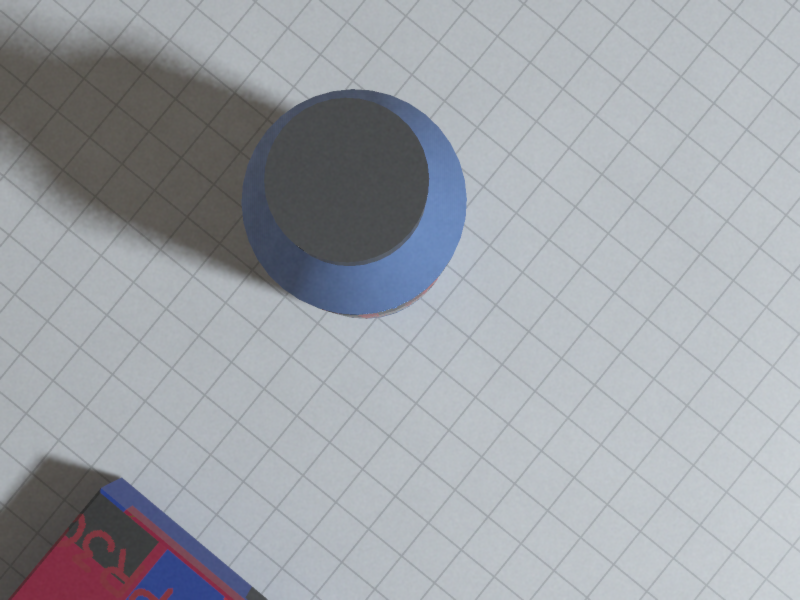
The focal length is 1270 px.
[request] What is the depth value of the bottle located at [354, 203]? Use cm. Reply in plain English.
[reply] Roughly 23.0 cm from the viewpoint.
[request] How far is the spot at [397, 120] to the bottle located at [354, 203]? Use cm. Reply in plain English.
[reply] Estimated: 1.7 cm.
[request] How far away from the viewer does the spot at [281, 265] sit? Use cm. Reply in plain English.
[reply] Close to 25.9 cm.
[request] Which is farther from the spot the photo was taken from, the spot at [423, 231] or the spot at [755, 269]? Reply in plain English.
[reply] The spot at [755, 269] is the farther one.
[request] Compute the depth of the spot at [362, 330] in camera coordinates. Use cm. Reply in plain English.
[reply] I'd estimate 35.0 cm.
